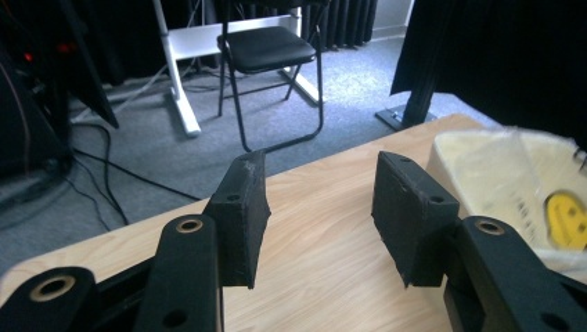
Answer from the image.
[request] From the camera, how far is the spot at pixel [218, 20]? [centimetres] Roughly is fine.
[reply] 188 centimetres
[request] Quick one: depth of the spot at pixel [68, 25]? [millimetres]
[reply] 1054 millimetres
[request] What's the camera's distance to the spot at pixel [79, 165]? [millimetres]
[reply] 1362 millimetres
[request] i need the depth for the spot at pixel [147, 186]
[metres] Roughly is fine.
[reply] 1.29 metres
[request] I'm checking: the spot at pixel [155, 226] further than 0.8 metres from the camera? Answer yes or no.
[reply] no
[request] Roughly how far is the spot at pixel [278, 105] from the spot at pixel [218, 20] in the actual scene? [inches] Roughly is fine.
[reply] 27 inches
